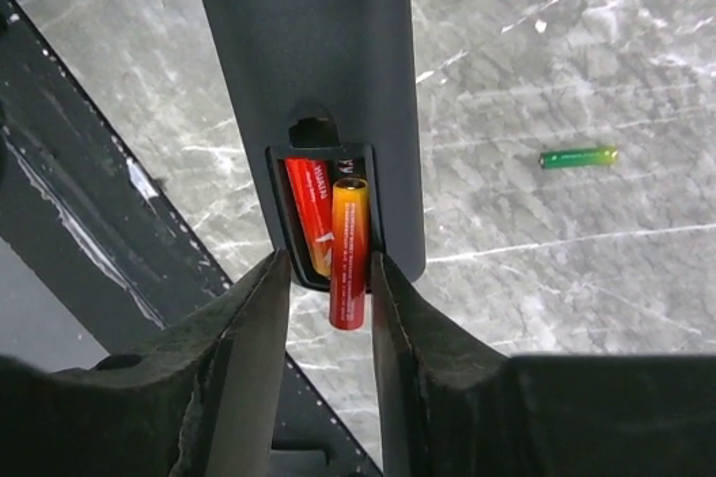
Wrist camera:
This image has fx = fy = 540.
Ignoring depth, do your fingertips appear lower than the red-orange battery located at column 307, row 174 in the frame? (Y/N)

Y

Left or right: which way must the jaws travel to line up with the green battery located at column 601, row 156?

Right

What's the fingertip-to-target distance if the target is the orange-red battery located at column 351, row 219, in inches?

Roughly 0.7 in

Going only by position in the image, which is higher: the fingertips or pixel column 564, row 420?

The fingertips

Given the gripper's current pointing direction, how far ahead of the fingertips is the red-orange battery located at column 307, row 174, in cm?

Roughly 0.9 cm

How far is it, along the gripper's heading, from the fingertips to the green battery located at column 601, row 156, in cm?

Roughly 14.3 cm

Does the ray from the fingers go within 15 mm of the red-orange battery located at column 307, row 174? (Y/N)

N

